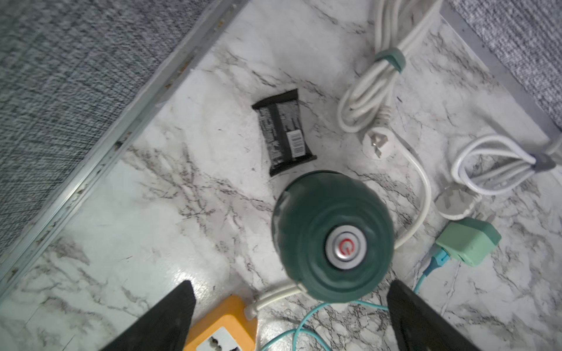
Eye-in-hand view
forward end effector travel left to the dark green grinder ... 3 cm.
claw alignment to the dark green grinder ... Right by 3 cm, up by 1 cm.
